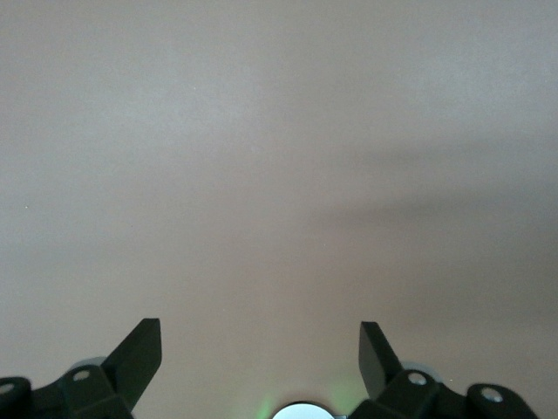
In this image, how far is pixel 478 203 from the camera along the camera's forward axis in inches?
22.93

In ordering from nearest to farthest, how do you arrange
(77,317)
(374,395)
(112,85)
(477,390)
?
(477,390) < (374,395) < (112,85) < (77,317)

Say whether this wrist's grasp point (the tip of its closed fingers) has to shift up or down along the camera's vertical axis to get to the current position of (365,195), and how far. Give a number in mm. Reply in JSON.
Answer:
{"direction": "up", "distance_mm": 92}

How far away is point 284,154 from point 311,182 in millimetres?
67

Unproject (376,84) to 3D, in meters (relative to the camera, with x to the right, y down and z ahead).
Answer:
(0.153, -0.209, 0.545)

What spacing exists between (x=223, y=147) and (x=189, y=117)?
75 millimetres

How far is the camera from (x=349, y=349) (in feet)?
2.154

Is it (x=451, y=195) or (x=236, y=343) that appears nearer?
(x=451, y=195)

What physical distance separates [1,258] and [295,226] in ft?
1.849

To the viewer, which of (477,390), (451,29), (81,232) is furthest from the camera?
(81,232)

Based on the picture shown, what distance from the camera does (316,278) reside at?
24.62 inches

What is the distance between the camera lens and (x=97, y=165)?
1.941 ft

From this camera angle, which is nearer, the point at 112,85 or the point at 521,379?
the point at 112,85

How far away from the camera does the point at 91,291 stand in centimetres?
64.9

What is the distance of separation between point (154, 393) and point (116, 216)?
0.379 m

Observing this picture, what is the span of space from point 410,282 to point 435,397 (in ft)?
1.824

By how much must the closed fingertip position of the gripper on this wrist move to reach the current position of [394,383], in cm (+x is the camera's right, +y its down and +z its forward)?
(4.8, -0.5, -5.2)

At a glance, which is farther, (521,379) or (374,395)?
(521,379)

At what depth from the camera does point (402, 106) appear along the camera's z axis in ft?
1.807

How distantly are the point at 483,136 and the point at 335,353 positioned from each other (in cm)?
47.5

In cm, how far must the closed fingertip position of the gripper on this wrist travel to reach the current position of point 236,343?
54.1

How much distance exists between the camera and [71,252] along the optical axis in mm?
632

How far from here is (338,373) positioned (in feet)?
2.199

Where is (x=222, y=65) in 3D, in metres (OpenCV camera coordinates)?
(-0.096, -0.239, 0.547)

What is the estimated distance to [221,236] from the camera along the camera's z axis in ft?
2.014

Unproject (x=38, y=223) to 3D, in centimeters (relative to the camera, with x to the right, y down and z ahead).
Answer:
(-45.0, 1.8, 62.0)

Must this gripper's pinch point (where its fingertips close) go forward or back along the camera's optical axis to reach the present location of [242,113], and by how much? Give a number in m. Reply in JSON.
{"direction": "forward", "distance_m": 0.398}
